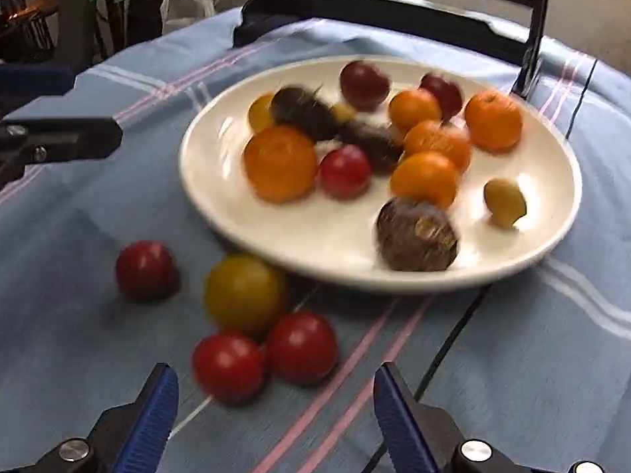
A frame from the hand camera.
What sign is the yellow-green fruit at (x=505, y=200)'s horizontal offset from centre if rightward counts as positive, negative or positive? positive
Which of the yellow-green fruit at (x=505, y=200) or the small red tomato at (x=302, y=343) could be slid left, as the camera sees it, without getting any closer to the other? the small red tomato
